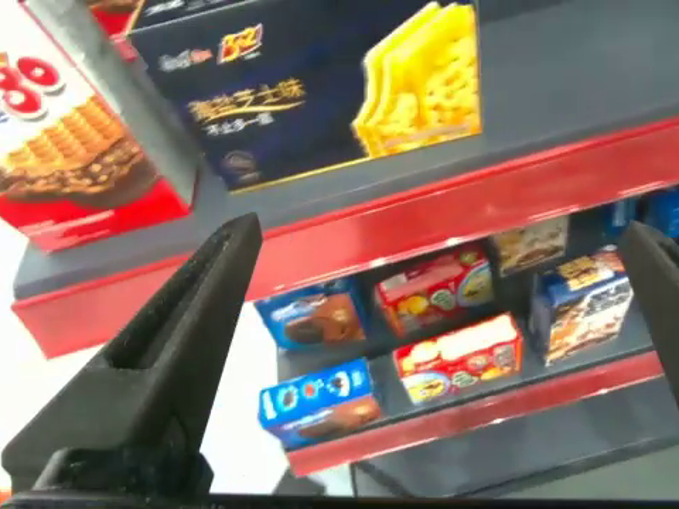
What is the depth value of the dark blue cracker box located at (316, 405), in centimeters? 53.4 cm.
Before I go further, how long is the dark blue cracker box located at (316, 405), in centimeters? 13.2 cm.
